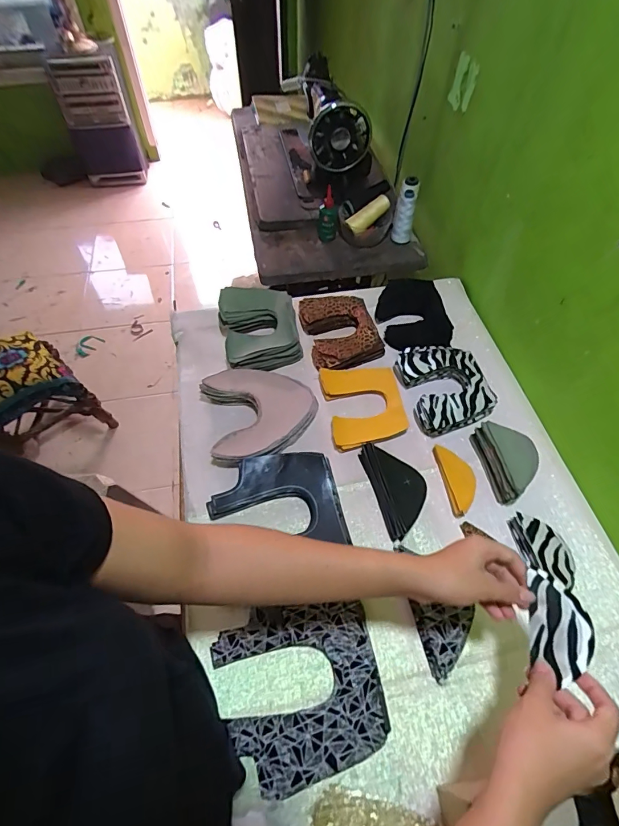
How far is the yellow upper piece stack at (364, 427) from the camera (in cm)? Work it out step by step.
Edges: (325, 368), (344, 452)
Actual span ≈ 14.2 cm
Span in pixels = √((344 − 325)² + (452 − 368)²) = 86 px
Focal length ≈ 420 px
Distance = focal length × actual span ÷ span in pixels = 420 × 14.2 ÷ 86 = 69.3 cm
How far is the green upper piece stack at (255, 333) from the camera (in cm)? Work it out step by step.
Edges: (220, 328), (297, 329)
Actual span ≈ 14.4 cm
Span in pixels = √((297 − 220)² + (329 − 328)²) = 77 px
Distance = focal length × actual span ÷ span in pixels = 420 × 14.4 ÷ 77 = 78.5 cm
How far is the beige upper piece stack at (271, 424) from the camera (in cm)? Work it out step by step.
Edges: (201, 394), (314, 394)
Actual span ≈ 18.5 cm
Span in pixels = 314 − 201 = 113 px
Distance = focal length × actual span ÷ span in pixels = 420 × 18.5 ÷ 113 = 68.8 cm
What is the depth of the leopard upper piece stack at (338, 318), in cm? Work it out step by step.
Edges: (303, 330), (378, 330)
Actual span ≈ 14.3 cm
Span in pixels = 378 − 303 = 75 px
Distance = focal length × actual span ÷ span in pixels = 420 × 14.3 ÷ 75 = 80.1 cm
